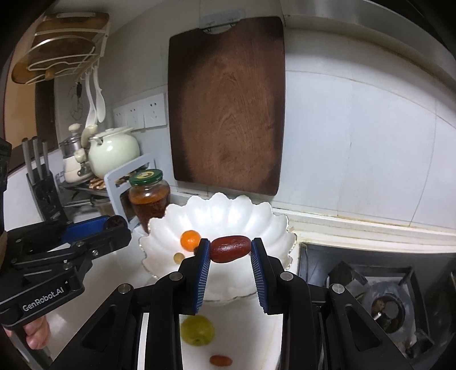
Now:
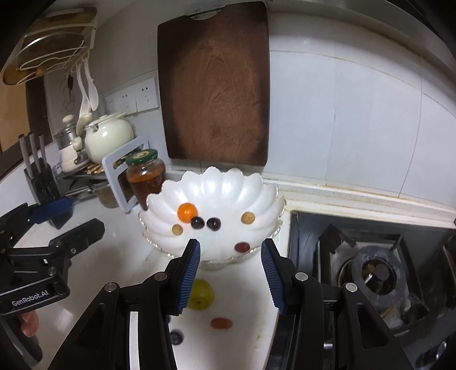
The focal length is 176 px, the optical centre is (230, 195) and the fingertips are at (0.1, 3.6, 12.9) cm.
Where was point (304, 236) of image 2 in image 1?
[313, 271]
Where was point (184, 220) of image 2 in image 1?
[187, 248]
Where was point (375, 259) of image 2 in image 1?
[385, 296]
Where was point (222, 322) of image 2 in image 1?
[222, 360]
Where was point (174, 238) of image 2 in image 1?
[175, 266]
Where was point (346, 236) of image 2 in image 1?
[357, 274]
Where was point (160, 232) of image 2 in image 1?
[161, 260]
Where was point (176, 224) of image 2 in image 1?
[178, 252]
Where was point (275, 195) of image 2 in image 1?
[285, 227]
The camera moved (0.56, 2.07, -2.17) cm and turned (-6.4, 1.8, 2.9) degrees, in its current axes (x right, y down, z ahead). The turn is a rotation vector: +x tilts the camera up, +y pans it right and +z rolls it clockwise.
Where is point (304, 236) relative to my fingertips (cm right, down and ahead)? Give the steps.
In image 1: (313, 271)
Lens distortion: too large to triangulate
Depth: about 32.8 cm
Right of the camera: about 15.1 cm
Down from the camera: about 8.4 cm
Offset = (right, down, depth) - fingertips = (15.1, 8.4, 32.8) - (0.1, 3.6, 12.9) = (15.0, 4.8, 19.9) cm
Would the fingertips close on that exact spot? no
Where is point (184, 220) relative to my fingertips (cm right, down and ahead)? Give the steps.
In image 1: (187, 248)
Lens distortion: too large to triangulate
Depth: about 36.3 cm
Right of the camera: about -9.8 cm
Down from the camera: about 5.3 cm
Offset = (right, down, depth) - fingertips = (-9.8, 5.3, 36.3) - (0.1, 3.6, 12.9) = (-9.9, 1.7, 23.4) cm
Would the fingertips close on that exact spot? no
